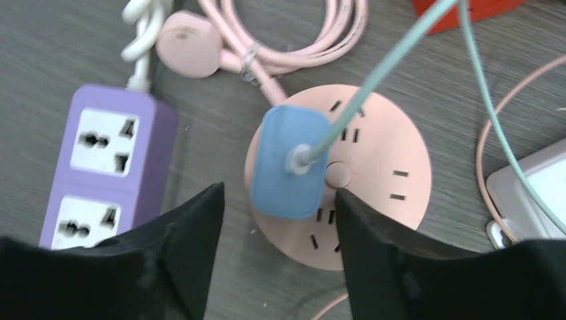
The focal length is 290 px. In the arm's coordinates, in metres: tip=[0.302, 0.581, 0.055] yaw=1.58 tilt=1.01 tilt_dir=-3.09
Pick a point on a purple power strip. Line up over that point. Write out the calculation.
Purple power strip: pixel (119, 137)
Where the gripper would land: (278, 193)
Error right in the image ≈ -0.089 m
Error up in the image ≈ 0.031 m
Image right, in the arm's axes = (cos(yaw), sin(yaw)) = (cos(1.58), sin(1.58)) = (-0.009, 1.000)
Image up, in the arm's axes = (-sin(yaw), cos(yaw)) = (-1.000, -0.009)
Move = error right × image right + error up × image up = -0.089 × (-0.009, 1.000) + 0.031 × (-1.000, -0.009) = (-0.030, -0.089) m
New position = tip + move = (0.302, 0.581) + (-0.030, -0.089) = (0.272, 0.492) m
Distance to move = √((-0.030)² + (-0.089)²) = 0.094 m
Lined up before the move (within 0.02 m)? 0.094 ≥ 0.02, so no
